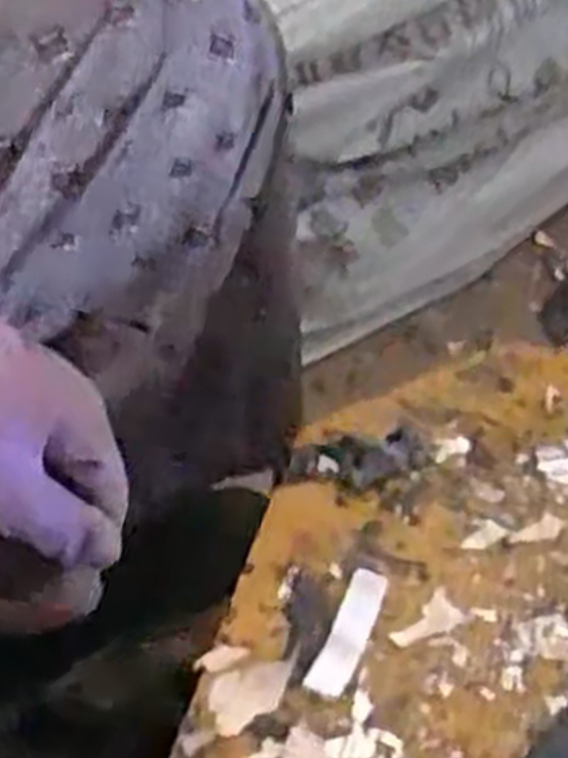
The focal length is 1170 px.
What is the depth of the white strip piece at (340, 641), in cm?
48.2
